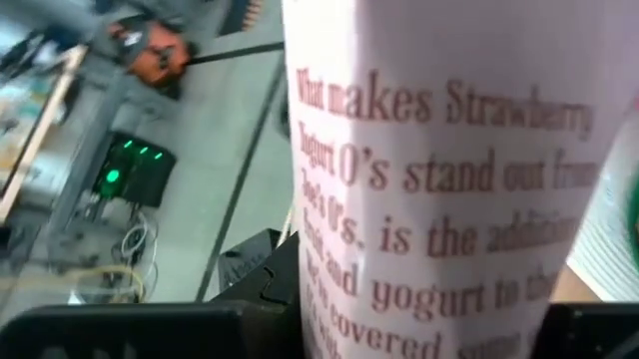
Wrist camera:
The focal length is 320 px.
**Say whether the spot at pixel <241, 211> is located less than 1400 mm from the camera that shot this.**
No

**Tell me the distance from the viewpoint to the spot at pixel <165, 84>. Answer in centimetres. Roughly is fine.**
258 cm

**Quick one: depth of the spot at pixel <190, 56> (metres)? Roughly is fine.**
2.66 m

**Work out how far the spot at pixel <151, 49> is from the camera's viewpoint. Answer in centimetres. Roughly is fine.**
238 cm

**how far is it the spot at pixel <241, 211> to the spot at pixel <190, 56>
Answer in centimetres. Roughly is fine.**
149 cm

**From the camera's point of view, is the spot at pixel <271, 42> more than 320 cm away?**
No

